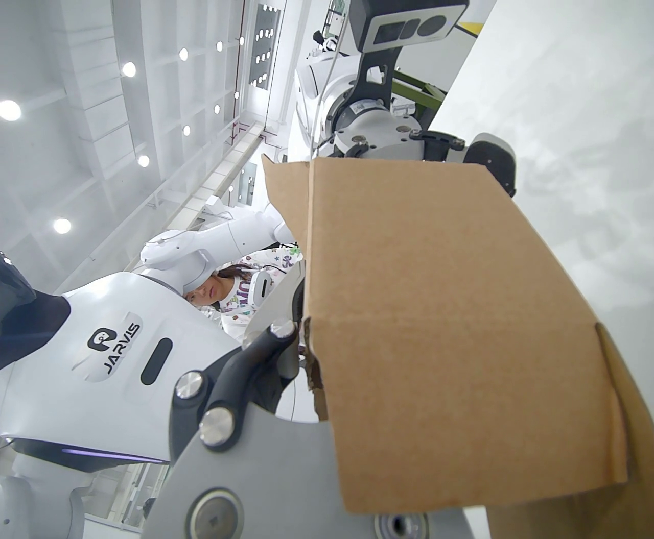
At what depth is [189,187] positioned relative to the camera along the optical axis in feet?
18.555

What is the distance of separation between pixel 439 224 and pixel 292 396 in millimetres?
489

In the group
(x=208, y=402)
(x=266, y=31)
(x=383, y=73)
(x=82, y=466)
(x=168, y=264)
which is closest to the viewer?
(x=208, y=402)

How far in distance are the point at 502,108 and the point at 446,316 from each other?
0.413m

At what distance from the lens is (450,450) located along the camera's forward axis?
0.044m

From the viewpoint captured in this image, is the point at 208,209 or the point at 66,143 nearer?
the point at 66,143

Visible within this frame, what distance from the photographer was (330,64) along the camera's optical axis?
0.279 m

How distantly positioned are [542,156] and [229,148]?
7150mm

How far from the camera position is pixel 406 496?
41 millimetres

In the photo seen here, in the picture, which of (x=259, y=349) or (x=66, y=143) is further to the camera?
(x=66, y=143)

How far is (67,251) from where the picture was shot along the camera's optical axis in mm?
3622

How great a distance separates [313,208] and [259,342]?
47mm

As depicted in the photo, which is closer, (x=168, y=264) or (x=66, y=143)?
(x=168, y=264)

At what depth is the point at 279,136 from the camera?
624.5cm

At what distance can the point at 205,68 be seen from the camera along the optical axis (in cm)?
501.2

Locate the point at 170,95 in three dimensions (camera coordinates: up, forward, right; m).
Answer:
(2.977, 4.475, -2.915)

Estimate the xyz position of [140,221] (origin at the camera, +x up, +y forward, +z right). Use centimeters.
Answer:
(60.2, 465.1, -357.9)

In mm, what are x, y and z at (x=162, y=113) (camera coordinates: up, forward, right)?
(2618, 4439, -3028)

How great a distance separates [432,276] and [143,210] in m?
5.882

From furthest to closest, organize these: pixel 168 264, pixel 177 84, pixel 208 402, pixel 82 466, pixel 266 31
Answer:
pixel 266 31 > pixel 177 84 > pixel 168 264 > pixel 82 466 > pixel 208 402

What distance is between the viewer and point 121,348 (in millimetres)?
313

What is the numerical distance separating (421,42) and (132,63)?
573.2cm

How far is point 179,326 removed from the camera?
0.389 metres
